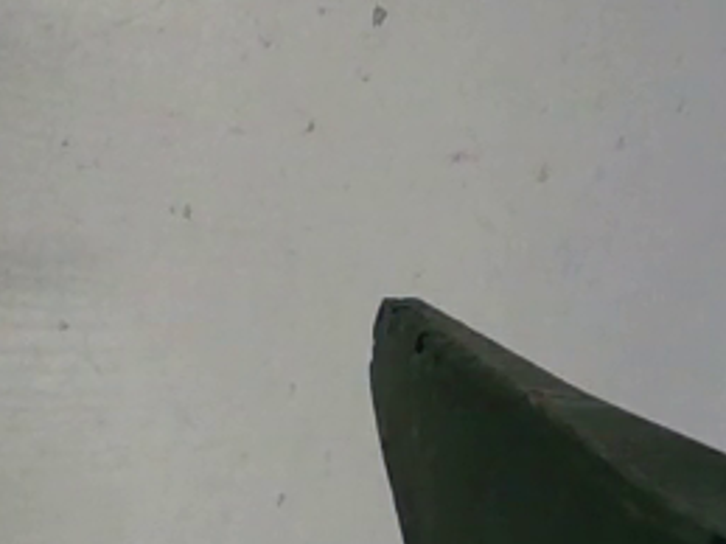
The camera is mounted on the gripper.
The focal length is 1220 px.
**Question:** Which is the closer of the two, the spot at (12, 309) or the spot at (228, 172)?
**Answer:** The spot at (12, 309)

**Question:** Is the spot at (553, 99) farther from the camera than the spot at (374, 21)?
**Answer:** Yep

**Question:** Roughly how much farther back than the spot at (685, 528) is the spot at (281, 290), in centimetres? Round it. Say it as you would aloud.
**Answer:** Nineteen centimetres

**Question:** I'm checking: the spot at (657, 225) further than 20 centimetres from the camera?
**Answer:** Yep

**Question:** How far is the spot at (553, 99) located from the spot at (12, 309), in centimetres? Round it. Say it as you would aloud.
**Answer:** Nineteen centimetres

